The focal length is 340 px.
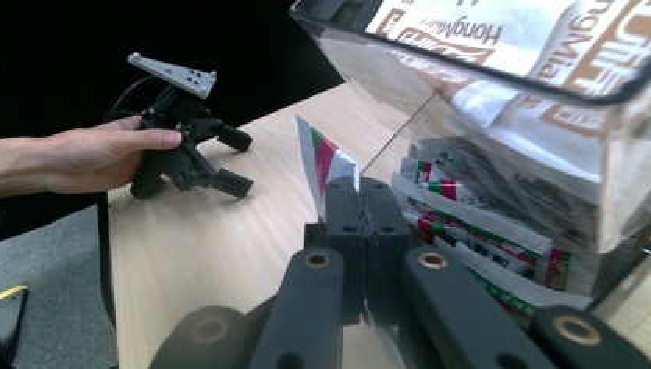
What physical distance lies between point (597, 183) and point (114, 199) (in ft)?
1.541

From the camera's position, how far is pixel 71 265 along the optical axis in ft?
4.209

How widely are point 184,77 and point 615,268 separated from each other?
0.348m

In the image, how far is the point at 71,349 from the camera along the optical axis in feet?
3.319

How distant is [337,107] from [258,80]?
662mm

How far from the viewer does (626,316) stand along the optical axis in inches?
8.39

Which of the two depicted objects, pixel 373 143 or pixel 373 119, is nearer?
pixel 373 143

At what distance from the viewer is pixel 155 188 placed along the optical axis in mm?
399

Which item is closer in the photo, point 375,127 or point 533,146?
point 533,146

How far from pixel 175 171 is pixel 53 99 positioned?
852 mm

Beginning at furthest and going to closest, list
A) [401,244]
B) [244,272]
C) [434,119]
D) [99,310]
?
1. [99,310]
2. [244,272]
3. [434,119]
4. [401,244]

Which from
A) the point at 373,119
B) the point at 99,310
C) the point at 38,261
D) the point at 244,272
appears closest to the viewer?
the point at 244,272

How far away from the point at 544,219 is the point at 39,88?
3.787 feet

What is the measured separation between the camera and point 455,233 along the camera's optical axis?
0.498 ft

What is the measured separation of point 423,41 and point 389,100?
0.033 meters

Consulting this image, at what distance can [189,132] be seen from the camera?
0.368 meters

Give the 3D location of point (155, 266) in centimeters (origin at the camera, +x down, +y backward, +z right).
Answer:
(7.7, -31.8, -16.1)

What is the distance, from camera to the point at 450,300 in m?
0.059

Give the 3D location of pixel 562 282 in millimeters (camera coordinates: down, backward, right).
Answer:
(40, -139, 98)

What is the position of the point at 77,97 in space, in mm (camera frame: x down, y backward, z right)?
(-241, -930, -689)

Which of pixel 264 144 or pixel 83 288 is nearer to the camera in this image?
pixel 264 144

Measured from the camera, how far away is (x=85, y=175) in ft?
1.104

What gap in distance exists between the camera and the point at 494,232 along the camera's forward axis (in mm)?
140
